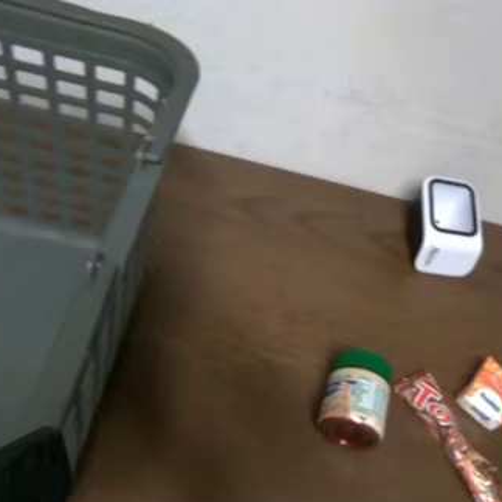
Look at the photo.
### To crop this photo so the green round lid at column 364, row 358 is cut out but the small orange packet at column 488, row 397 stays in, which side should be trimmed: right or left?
Left.

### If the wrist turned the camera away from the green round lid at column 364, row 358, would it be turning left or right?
Left.

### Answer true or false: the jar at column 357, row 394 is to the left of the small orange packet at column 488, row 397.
True.

